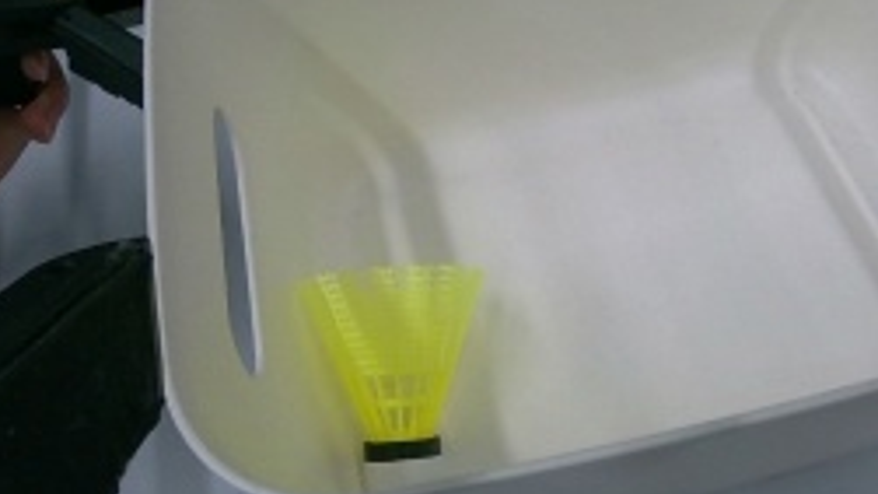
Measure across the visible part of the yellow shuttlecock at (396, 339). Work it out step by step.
Real size ≈ 6.1 cm
Edge pixels: (389, 266), (408, 458)
Size in the image = √((408 − 389)² + (458 − 266)²) = 193 px
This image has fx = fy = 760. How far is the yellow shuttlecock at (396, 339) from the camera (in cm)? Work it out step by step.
Distance from the camera = focal length × real size / size in the image = 760 × 6.1 / 193 = 24.0 cm
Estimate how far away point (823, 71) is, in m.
0.33
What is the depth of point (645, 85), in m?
0.33
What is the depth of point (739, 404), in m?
0.27
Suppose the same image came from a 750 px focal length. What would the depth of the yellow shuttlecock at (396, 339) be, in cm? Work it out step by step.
Distance from the camera = focal length × real size / size in the image = 750 × 6.1 / 193 = 23.7 cm
